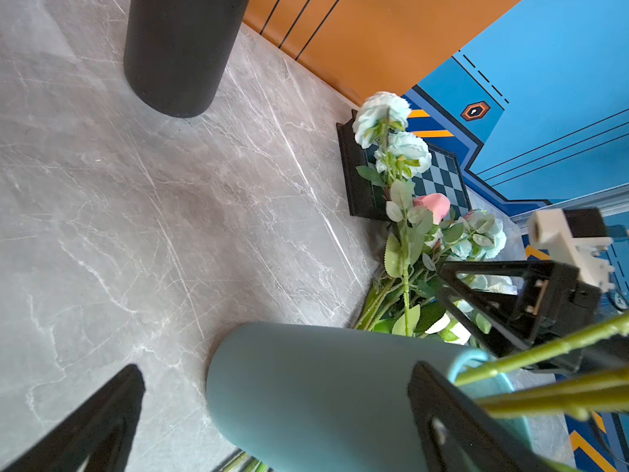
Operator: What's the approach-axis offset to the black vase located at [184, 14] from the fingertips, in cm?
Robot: Still 20.4 cm.
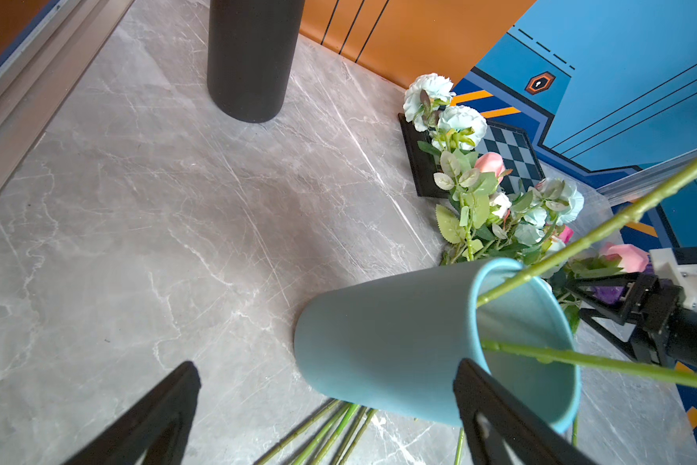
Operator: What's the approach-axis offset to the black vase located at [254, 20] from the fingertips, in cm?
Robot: Still 23.8 cm.
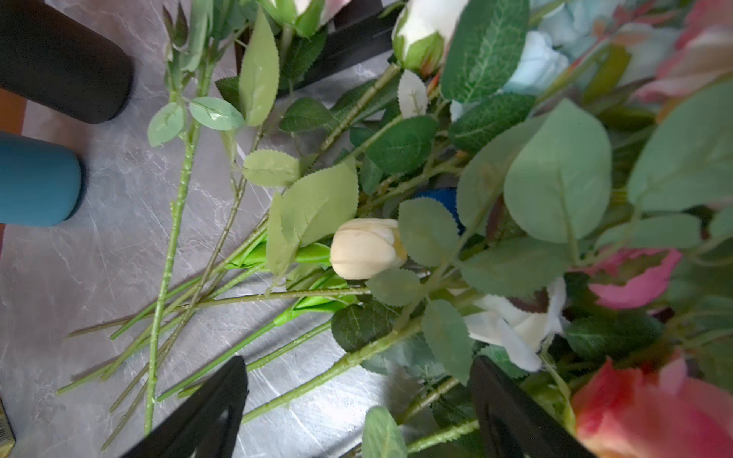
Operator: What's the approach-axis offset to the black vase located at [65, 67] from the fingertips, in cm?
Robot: Still 23.6 cm.
